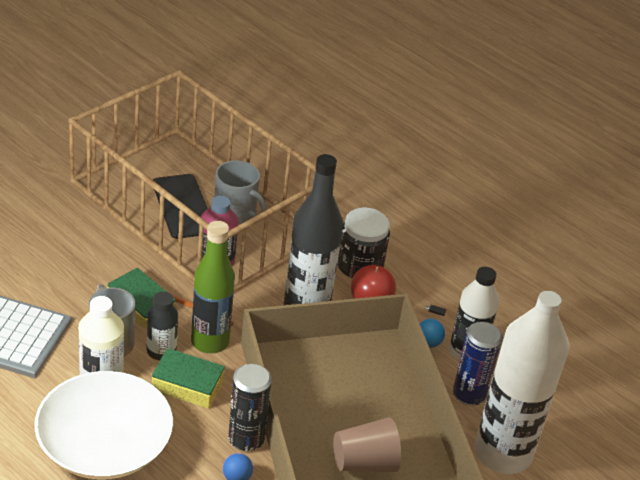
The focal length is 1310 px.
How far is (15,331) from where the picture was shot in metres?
1.987

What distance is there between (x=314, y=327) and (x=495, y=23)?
3.509 ft

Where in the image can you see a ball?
[238, 467]

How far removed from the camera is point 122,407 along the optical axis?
1894 mm

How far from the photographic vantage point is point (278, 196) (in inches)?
91.19

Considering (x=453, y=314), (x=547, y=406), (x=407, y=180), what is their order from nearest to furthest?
(x=547, y=406)
(x=453, y=314)
(x=407, y=180)

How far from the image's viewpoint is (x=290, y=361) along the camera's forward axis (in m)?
2.015

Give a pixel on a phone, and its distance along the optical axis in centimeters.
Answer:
(187, 195), 227.9 centimeters

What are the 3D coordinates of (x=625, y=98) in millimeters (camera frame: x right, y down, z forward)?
(623, -288, 2668)

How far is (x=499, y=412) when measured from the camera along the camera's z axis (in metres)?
1.829

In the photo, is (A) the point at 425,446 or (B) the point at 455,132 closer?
(A) the point at 425,446

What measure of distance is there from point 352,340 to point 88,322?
43.1 centimetres

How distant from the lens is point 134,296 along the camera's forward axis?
2049 millimetres

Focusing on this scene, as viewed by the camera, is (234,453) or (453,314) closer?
(234,453)

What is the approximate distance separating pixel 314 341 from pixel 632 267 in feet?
1.979

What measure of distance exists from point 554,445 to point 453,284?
359 millimetres

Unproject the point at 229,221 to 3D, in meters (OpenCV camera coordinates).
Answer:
(-0.145, -0.030, 2.102)

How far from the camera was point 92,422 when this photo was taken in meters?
1.881

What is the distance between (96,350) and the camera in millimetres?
1873
